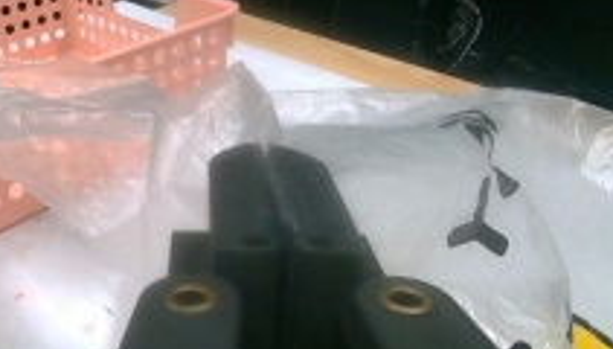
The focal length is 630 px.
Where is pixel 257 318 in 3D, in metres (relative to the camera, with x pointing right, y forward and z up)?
(-0.006, 0.078, -0.018)

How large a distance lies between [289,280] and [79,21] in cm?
50.5

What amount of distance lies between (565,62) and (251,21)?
1.443 metres

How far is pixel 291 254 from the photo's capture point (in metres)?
0.078

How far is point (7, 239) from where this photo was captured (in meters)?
0.324

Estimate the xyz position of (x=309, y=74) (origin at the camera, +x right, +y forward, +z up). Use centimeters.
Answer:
(0.1, 53.7, 8.4)

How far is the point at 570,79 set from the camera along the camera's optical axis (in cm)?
187.6

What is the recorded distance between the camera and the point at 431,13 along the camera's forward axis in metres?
1.868

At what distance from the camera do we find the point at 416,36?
72.61 inches

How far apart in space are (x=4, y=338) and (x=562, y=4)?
187.7 centimetres

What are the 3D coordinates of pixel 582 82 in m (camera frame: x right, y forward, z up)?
(0.737, 1.843, 0.248)

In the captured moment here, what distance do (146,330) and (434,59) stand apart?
1948mm

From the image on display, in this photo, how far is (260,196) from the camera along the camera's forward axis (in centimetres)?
9.3

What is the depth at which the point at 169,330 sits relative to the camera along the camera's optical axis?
0.063 metres

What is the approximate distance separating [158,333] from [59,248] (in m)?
0.285

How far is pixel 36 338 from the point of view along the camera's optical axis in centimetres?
26.9

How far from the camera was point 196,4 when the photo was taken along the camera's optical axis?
16.63 inches
